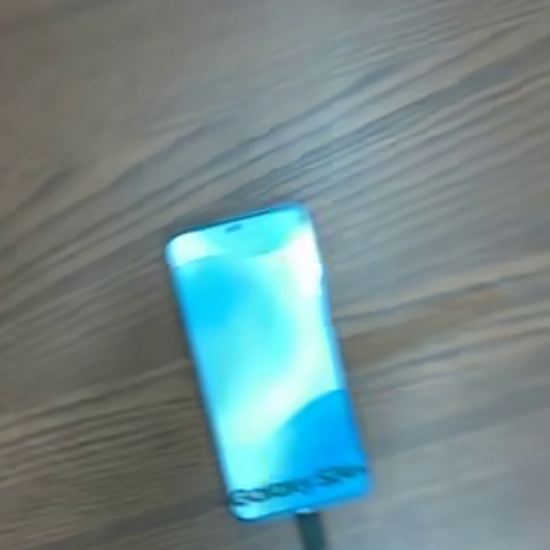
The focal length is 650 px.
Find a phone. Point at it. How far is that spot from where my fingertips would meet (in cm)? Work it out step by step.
Where the fingertips would meet: at (264, 468), depth ≈ 9.5 cm
Phone: at (250, 275), depth ≈ 34.1 cm
Ahead = object depth − fingertip depth = 34.1 − 9.5 = 24.6 cm
Right of the fingertips ≈ -1.0 cm
Down from the fingertips ≈ -1.5 cm
Straight-line distance = √(ahead² + right² + down²) = √(24.6² + (-1.0)² + (-1.5)²) = 24.7 cm
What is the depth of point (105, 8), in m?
0.36
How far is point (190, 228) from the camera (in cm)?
35.1
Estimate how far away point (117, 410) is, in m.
0.35
